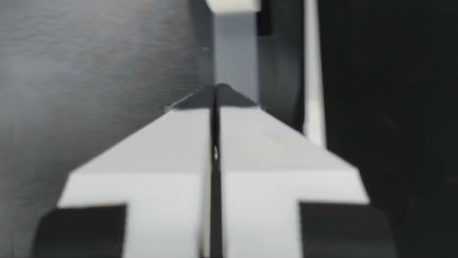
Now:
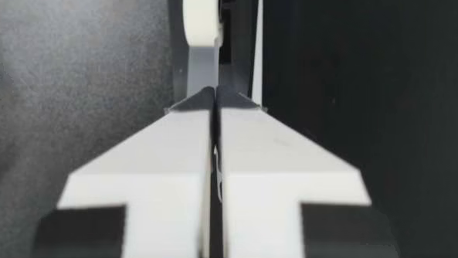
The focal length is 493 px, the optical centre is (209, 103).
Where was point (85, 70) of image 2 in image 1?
[91, 68]
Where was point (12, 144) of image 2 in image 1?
[15, 162]
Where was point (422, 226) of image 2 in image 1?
out of view
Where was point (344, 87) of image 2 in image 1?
[435, 69]
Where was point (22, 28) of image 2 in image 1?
[12, 21]
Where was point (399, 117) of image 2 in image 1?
out of view
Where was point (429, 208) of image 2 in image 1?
out of view
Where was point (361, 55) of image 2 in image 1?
[457, 22]
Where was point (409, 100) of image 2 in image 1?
out of view
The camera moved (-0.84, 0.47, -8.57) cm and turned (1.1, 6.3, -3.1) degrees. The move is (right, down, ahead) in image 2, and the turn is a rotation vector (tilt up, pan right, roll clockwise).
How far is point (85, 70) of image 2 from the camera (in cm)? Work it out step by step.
In image 1: (91, 68)
Lens distortion: small
Without the rotation = (91, 68) rotated by (-1.1, -6.3, 3.1) degrees = (34, 68)
Shift in x = 34 - 85 = -51 px
Pixels from centre = 34 - 209 = -175 px
Depth = (focal length × move right - pixels from centre × move ahead) / shift = (493 × (-0.84) - (-175) × (-8.57)) / (-51) = (-414.12 - 1499.75) / (-51) = -1913.87 / (-51) = 37.5 cm
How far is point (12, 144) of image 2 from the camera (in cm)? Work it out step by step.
In image 1: (15, 162)
Lens distortion: small
Without the rotation = (15, 162) rotated by (-1.1, -6.3, 3.1) degrees = (-55, 162)
Shift in x = -55 - 12 = -67 px
Pixels from centre = -55 - 209 = -264 px
Depth = (focal length × move right - pixels from centre × move ahead) / shift = (493 × (-0.84) - (-264) × (-8.57)) / (-67) = (-414.12 - 2262.48) / (-67) = -2676.6 / (-67) = 39.9 cm
